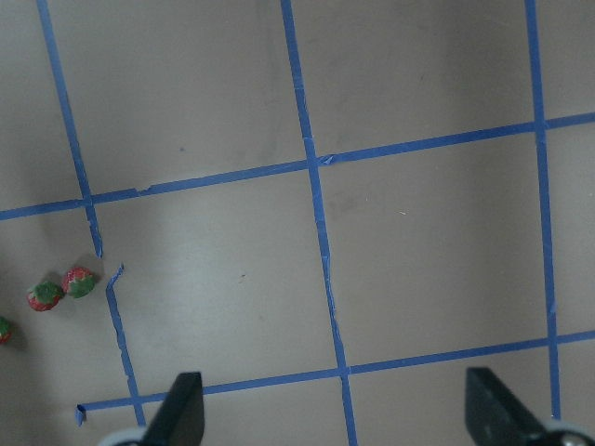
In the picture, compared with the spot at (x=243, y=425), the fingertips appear higher.
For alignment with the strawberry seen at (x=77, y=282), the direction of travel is left.
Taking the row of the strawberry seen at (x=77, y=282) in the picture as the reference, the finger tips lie below it.
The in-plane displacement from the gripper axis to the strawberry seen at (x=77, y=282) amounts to 0.244 metres left and 0.032 metres down.
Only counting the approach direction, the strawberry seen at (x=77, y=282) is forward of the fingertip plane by 0.280 metres.
